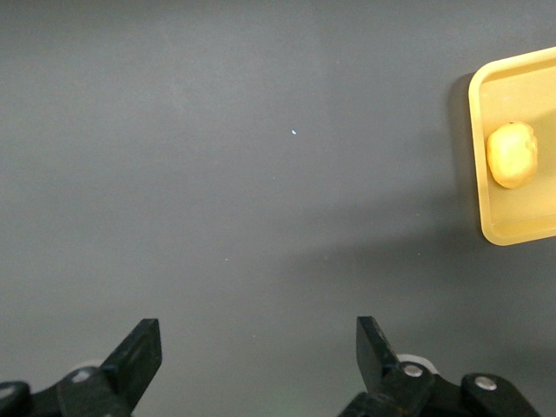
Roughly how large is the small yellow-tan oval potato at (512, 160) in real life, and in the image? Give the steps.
Actual size ≈ 8.9 cm
Edges: (512, 122), (512, 188)
Size in the image = 188 − 122 = 66 px
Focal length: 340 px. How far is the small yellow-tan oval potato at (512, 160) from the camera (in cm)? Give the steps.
Depth = focal length × actual size / size in the image = 340 × 8.9 / 66 = 45.8 cm
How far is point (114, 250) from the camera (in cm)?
54.3
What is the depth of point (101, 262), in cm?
54.8
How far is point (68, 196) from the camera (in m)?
0.525
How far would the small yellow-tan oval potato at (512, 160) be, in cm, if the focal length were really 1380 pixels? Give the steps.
Depth = focal length × actual size / size in the image = 1380 × 8.9 / 66 = 186.1 cm
